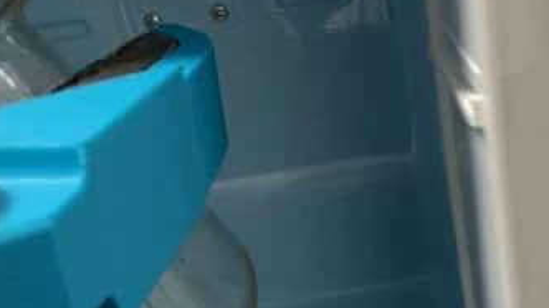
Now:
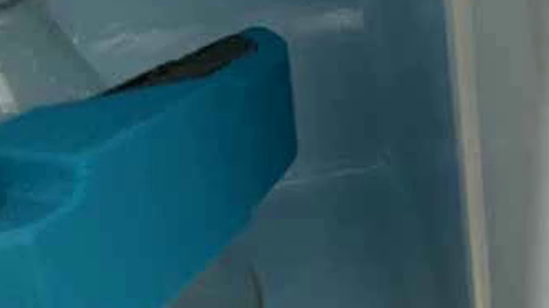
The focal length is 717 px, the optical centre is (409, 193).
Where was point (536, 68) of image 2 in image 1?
[475, 228]
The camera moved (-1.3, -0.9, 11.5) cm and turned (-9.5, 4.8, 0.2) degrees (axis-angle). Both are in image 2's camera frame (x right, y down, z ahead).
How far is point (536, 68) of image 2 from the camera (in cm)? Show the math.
Same point in image 1: (475, 228)
Lens distortion: small
Corrected for the turn = (475, 228) rotated by (9.5, -4.8, -0.2) degrees = (415, 109)
Shift in x = 415 - 536 = -121 px
Pixels from centre = 415 - 409 = 6 px
Depth = (focal length * move right - pixels from centre * move ahead) / shift = (717 * (-1.3) - 6 * 11.5) / (-121) = (-932.1 - 69) / (-121) = -1001.1 / (-121) = 8.3 cm
